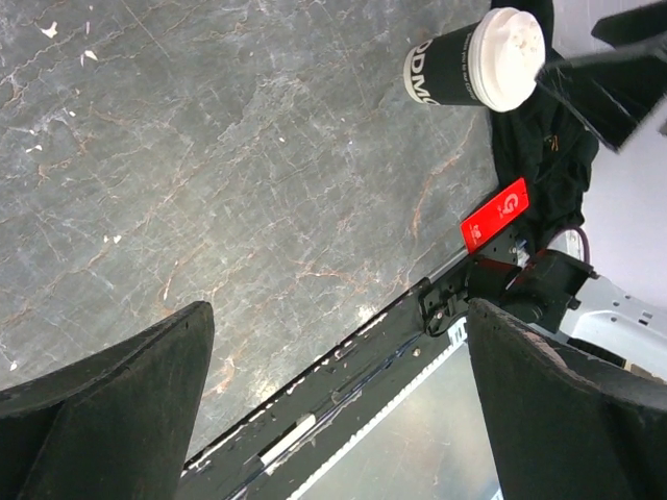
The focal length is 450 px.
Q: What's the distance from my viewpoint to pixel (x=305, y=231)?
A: 44.2 cm.
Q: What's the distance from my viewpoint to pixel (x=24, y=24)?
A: 28.7 cm.
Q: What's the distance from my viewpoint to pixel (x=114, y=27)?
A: 31.6 cm.
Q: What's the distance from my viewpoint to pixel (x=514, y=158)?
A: 59.4 cm.
